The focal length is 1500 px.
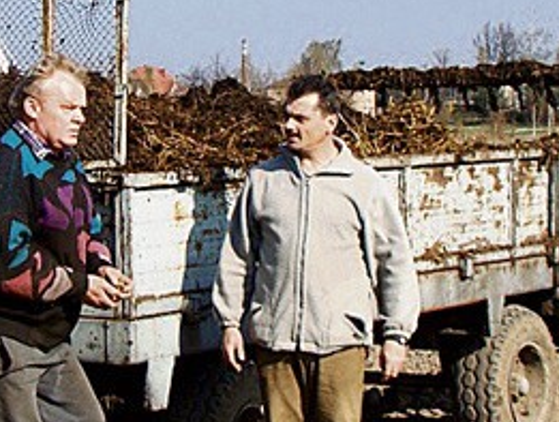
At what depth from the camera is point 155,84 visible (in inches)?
316

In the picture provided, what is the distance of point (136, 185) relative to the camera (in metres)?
5.73

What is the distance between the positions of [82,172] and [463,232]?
10.1 feet

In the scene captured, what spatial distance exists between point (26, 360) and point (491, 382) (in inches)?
145

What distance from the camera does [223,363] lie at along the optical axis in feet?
20.3

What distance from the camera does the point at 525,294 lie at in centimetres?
901

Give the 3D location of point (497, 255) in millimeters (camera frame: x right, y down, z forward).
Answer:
(1173, 241, 8223)

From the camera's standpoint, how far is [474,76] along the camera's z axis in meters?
10.0

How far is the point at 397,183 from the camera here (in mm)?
7249

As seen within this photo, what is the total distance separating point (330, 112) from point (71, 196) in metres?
1.25

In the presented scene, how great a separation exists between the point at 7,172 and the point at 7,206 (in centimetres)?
12

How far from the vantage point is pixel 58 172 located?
5.09 meters

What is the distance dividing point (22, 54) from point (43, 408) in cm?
225

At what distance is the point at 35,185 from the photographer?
499 centimetres

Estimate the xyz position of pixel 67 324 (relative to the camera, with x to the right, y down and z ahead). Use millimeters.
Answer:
(-721, 387, 5087)

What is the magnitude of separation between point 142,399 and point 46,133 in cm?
137

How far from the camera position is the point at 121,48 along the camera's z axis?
20.7 ft

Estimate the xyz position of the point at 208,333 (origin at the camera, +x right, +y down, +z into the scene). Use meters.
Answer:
(-0.29, 0.50, 6.21)

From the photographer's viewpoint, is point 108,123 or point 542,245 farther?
point 542,245

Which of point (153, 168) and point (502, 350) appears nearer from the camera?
point (153, 168)

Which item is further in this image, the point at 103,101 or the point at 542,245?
the point at 542,245
